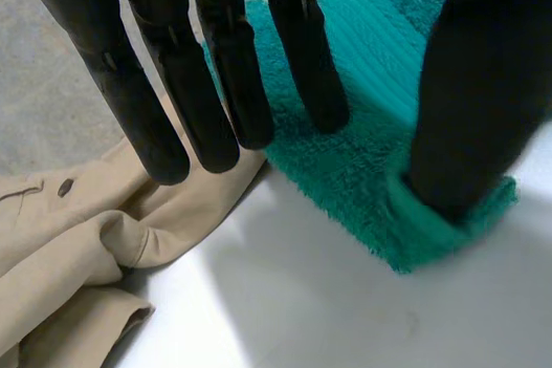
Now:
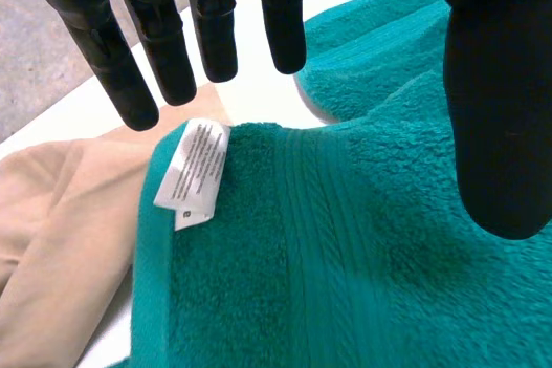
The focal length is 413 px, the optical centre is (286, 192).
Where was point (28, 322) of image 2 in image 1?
[189, 177]
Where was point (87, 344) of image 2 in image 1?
[239, 197]
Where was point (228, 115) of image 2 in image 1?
hidden
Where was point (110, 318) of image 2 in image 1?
[261, 175]
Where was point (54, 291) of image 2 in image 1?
hidden
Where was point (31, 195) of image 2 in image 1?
hidden
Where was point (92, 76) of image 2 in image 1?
hidden
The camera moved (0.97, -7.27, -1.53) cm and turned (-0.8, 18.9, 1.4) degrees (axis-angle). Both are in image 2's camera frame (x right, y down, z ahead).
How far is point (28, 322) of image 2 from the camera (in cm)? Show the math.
In image 1: (189, 177)
Lens distortion: small
Corrected for the turn = (189, 177) rotated by (0.8, -18.9, -1.4) degrees = (26, 173)
Disparity in y = 173 − 322 = -149 px
Pixels from centre = 173 − 192 = -19 px
Depth = (focal length × move down − pixels from centre × move ahead) ÷ disparity = (413 × (-7.27) − (-19) × (-1.53)) ÷ (-149) = (-3002.51 − 29.07) ÷ (-149) = -3031.58 ÷ (-149) = 20.3 cm
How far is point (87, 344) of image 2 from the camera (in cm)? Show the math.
In image 1: (239, 197)
Lens distortion: small
Corrected for the turn = (239, 197) rotated by (0.8, -18.9, -1.4) degrees = (90, 194)
Disparity in y = 194 − 344 = -150 px
Pixels from centre = 194 − 192 = 2 px
Depth = (focal length × move down − pixels from centre × move ahead) ÷ disparity = (413 × (-7.27) − 2 × (-1.53)) ÷ (-150) = (-3002.51 − (-3.06)) ÷ (-150) = -2999.45 ÷ (-150) = 20.0 cm
